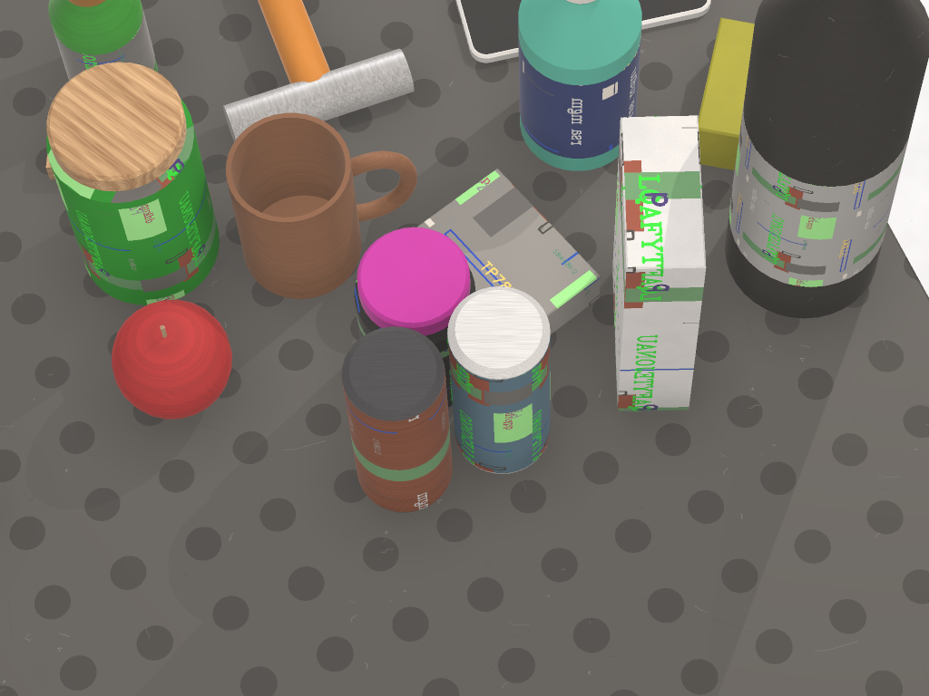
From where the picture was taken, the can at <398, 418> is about 1.3 m away.
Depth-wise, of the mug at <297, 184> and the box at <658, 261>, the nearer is the box.
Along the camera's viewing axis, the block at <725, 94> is 1.5 m out.
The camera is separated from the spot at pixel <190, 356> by 1.4 m.
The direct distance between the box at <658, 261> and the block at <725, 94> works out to 0.2 m.
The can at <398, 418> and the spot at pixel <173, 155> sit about 0.2 m from each other.
